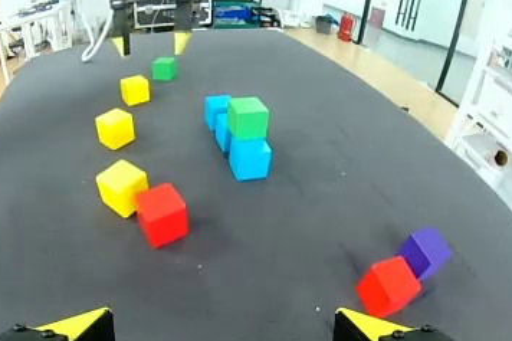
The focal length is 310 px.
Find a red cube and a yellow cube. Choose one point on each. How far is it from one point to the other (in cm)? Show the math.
Red cube: at (160, 206), depth ≈ 20.6 cm
Yellow cube: at (121, 180), depth ≈ 22.2 cm
Gap in the image plane ≈ 4.1 cm
Depth gap = 22.2 - 20.6 = 1.6 cm
Total distance = √(gap in the image plane² + depth gap²) = √(4.1² + 1.6²) = 4.4 cm
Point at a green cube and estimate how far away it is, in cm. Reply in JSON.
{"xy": [249, 117], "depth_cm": 25.0}
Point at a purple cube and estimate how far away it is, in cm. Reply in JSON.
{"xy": [424, 249], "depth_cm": 19.4}
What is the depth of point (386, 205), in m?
0.26
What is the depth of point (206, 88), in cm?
41.4
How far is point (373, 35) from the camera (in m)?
3.22
